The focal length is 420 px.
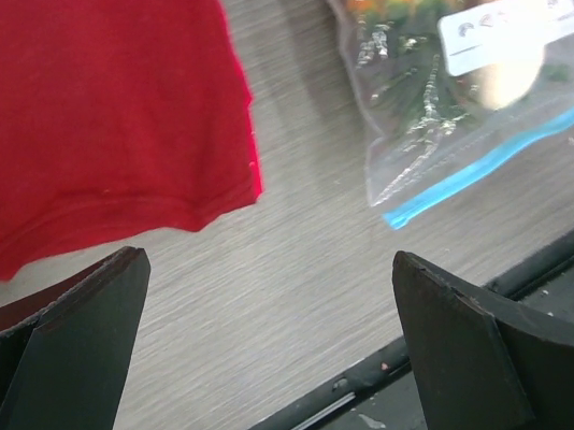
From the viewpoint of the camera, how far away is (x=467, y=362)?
95 mm

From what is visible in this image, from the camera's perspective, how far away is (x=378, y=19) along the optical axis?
0.970 ft

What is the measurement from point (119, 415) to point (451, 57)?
1.257 ft

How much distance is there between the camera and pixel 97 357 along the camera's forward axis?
0.107 m

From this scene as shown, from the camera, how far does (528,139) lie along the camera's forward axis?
33.6cm

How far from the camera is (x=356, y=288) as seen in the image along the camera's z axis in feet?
1.351

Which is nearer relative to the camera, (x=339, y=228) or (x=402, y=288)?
(x=402, y=288)

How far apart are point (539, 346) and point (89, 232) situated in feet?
1.010

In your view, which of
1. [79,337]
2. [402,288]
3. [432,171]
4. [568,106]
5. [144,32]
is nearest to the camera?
[79,337]

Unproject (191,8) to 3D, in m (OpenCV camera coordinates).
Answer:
(-0.067, -0.146, 0.291)

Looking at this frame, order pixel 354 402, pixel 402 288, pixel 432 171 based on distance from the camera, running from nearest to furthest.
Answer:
pixel 402 288 → pixel 432 171 → pixel 354 402

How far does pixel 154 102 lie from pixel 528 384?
288 mm

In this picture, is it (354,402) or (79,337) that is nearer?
(79,337)

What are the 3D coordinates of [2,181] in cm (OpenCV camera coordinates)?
(-19.6, -2.3, 28.4)

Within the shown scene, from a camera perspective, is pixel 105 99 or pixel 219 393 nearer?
pixel 105 99

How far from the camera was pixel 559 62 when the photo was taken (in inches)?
13.81

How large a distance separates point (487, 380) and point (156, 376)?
336 mm

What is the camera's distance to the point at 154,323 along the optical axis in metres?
0.358

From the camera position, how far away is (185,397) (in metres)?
0.375

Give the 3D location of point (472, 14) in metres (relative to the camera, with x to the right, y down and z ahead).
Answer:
(0.124, -0.134, 0.279)

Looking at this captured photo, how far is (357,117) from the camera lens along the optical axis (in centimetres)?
38.8

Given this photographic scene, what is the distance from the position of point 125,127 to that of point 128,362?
21.7 centimetres

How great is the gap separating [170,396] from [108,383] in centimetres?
28.6
